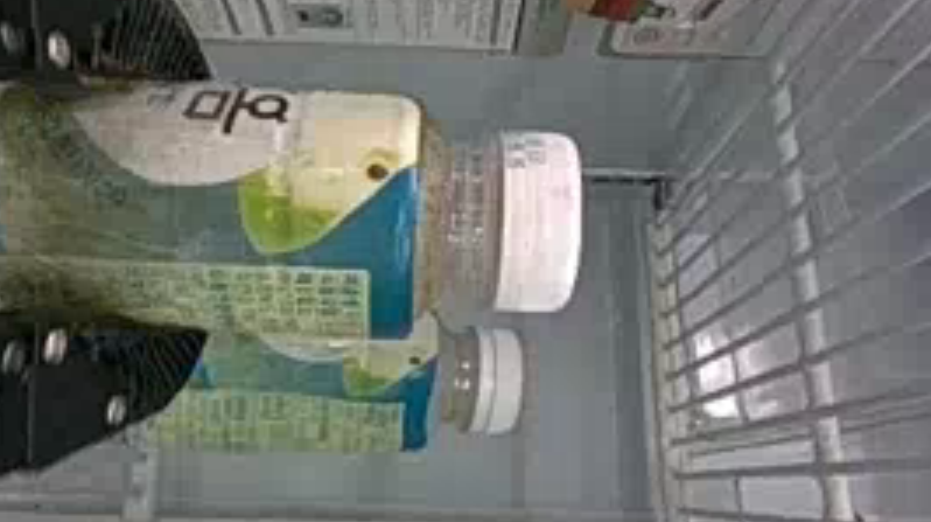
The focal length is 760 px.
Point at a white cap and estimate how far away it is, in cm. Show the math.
Location: (540, 218)
Endpoints: (536, 311), (544, 133)
Size in pixels = sqrt((544 - 536)**2 + (311 - 133)**2) = 178 px
Physical size ~ 3.7 cm
Distance from the camera = focal length * physical size / size in pixels = 760 * 3.7 / 178 = 15.8 cm
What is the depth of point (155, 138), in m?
0.145
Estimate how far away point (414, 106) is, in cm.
15.0
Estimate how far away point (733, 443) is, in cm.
33.8
